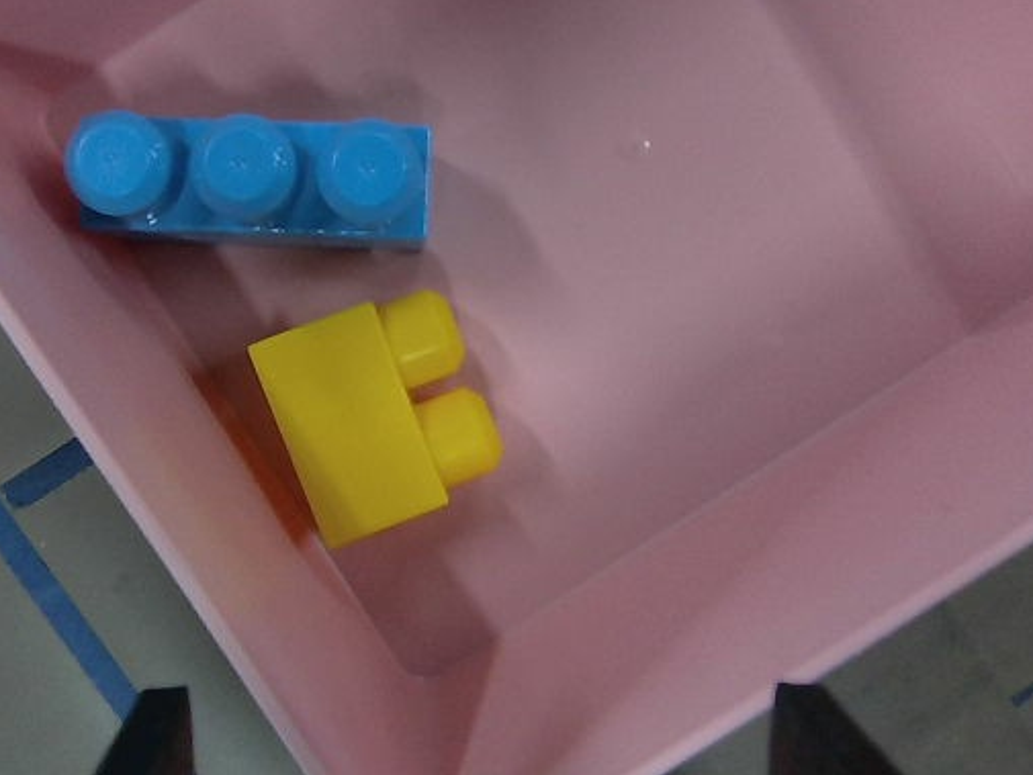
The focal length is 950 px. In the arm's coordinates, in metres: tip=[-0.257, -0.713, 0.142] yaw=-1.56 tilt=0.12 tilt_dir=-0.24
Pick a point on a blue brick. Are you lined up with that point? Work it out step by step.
Blue brick: pixel (232, 178)
Where the gripper would land: (442, 537)
Error right in the image: about -0.053 m
Error up in the image: about 0.102 m
Image right, in the arm's axes = (cos(yaw), sin(yaw)) = (cos(-1.56), sin(-1.56)) = (0.011, -1.000)
Image up, in the arm's axes = (-sin(yaw), cos(yaw)) = (1.000, 0.011)
Move = error right * image right + error up * image up = -0.053 * (0.011, -1.000) + 0.102 * (1.000, 0.011) = (0.101, 0.054) m
Target = tip + move = (-0.257, -0.713) + (0.101, 0.054) = (-0.156, -0.659) m
Length of the move = sqrt(0.101^2 + 0.054^2) = 0.115 m
Lined up (within 0.02 m)? 0.115 >= 0.02, so no
